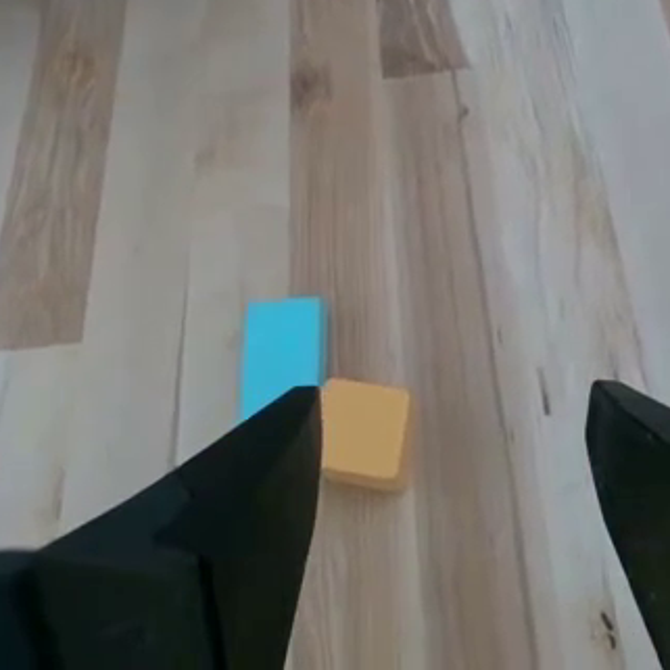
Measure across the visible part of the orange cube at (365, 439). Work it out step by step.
Physical size: about 3.3 cm
Edge pixels: (365, 383), (365, 487)
Apparent size = 487 - 383 = 104 px
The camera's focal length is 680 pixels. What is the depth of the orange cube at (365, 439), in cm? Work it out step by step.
Distance = focal length * physical size / apparent size = 680 * 3.3 / 104 = 21.6 cm
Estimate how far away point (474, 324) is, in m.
0.257
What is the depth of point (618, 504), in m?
0.092
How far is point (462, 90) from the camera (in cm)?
30.2
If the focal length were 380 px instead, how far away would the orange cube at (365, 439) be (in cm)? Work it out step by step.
Distance = focal length * physical size / apparent size = 380 * 3.3 / 104 = 12.1 cm
